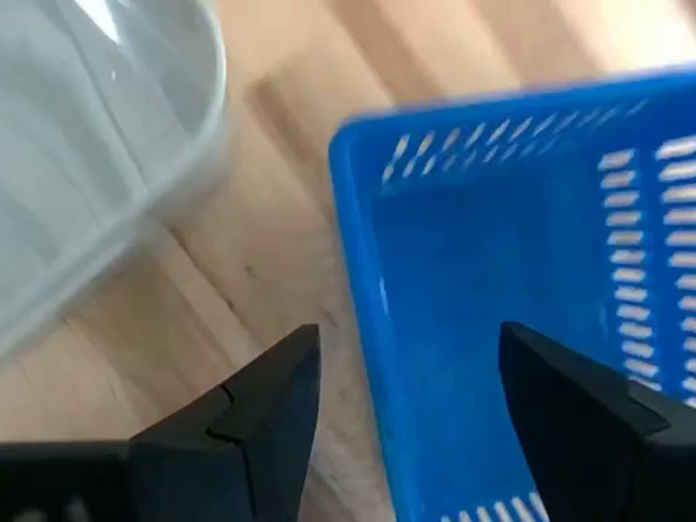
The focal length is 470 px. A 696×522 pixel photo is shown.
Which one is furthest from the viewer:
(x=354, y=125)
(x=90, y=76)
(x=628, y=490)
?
(x=90, y=76)

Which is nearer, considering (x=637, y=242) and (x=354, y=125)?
(x=354, y=125)

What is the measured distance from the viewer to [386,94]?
168 millimetres

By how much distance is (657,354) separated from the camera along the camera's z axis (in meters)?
0.168

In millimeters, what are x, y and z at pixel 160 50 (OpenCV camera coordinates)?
(-63, -70, 159)

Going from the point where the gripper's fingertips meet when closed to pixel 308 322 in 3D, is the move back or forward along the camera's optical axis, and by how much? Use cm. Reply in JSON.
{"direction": "forward", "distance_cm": 6.2}

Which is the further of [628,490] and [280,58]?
[280,58]

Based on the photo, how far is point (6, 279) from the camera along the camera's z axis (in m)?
0.158

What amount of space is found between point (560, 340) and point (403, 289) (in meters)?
0.067

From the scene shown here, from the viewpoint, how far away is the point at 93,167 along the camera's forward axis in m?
0.158

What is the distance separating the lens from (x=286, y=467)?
76 millimetres

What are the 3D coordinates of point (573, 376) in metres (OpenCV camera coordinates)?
(0.037, 0.019, 0.075)

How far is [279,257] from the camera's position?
0.550 feet

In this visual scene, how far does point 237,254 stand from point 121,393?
0.063m

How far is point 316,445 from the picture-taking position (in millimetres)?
174

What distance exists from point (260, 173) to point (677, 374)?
16.4 centimetres

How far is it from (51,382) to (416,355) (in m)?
0.128

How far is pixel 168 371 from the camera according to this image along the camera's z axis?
0.546 feet

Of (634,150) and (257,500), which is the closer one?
(257,500)

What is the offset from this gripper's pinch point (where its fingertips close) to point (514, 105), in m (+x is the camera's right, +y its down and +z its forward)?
(0.028, -0.059, 0.009)

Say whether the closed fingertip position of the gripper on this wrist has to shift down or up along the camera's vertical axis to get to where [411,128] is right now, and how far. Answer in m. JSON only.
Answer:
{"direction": "up", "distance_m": 0.051}

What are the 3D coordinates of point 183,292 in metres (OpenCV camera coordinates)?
(-0.057, 0.011, 0.165)

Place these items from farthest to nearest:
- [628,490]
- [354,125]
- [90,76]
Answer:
[90,76] → [354,125] → [628,490]

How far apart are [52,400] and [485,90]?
0.188 metres

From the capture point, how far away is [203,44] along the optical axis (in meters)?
0.161

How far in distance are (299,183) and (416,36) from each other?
0.068 metres

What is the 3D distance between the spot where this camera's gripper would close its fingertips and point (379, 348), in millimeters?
9
